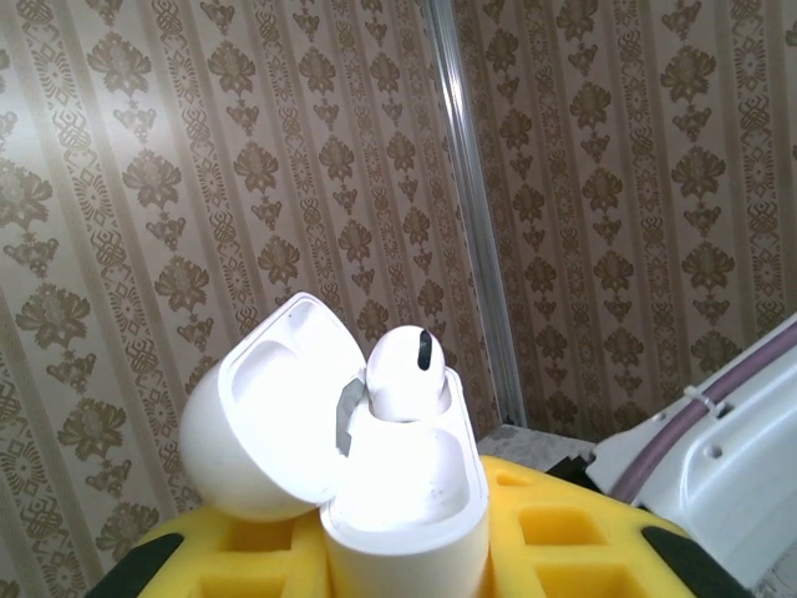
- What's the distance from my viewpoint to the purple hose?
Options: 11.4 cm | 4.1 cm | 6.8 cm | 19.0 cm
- 19.0 cm
